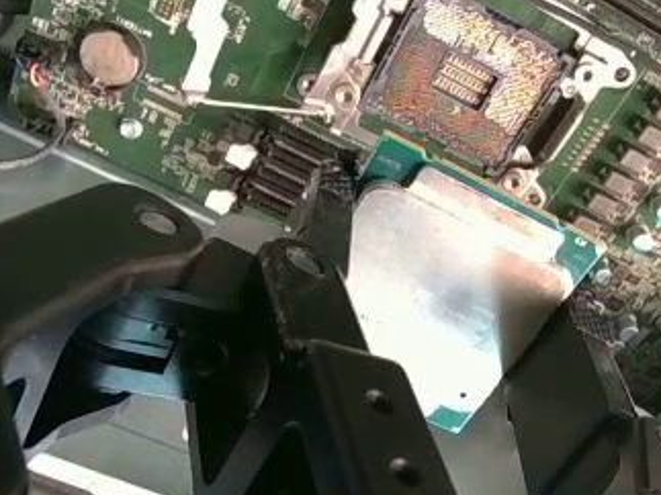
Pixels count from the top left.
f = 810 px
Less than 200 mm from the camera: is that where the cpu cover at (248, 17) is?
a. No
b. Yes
a.
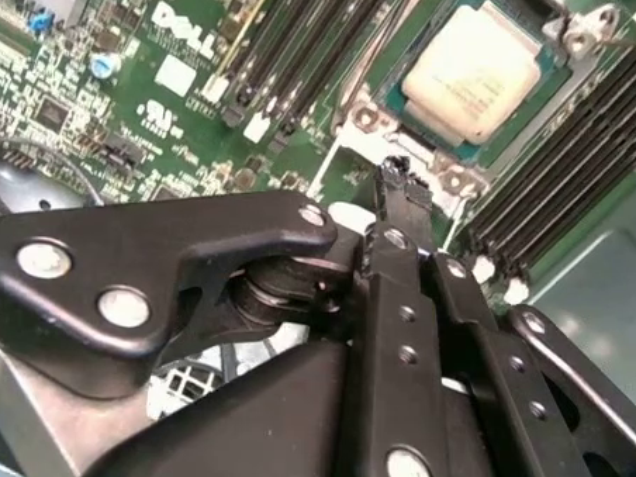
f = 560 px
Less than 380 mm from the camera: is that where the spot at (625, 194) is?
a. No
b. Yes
b.
